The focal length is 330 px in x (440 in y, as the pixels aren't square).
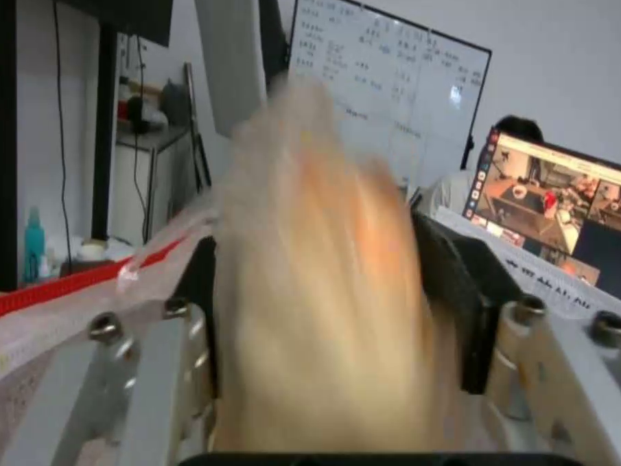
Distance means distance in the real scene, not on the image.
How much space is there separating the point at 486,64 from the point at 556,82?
70.1cm

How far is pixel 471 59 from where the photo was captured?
8.984 ft

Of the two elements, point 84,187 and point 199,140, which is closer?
point 84,187

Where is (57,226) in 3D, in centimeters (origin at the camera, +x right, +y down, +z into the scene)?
(-80.3, -1.7, 106.8)

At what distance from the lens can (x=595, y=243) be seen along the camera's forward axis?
3.201 feet

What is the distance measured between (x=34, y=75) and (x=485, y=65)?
2984mm

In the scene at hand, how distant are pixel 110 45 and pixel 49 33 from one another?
0.868 ft

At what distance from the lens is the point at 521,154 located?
1122 mm

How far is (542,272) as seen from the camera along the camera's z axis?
0.23 m

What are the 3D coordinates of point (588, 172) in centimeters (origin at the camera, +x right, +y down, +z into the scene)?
(85.7, -14.0, 101.7)

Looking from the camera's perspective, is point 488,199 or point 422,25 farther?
point 422,25

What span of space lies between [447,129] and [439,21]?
2.144ft

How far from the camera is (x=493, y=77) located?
2.85 meters

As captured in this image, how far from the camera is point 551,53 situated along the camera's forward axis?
2.85 meters

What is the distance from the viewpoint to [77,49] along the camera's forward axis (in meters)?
1.03

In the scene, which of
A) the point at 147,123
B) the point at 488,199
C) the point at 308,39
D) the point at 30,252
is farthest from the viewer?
the point at 308,39

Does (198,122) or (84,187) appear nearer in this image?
(84,187)

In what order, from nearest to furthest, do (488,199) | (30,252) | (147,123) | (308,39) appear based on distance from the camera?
(30,252) → (488,199) → (147,123) → (308,39)

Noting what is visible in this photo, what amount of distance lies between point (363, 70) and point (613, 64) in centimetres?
224.1

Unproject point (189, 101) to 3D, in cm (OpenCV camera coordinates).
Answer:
(-91.0, -74.6, 253.9)

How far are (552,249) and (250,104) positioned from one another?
4.100 feet

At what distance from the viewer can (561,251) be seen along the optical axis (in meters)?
1.01

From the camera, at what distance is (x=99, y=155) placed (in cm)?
124.4
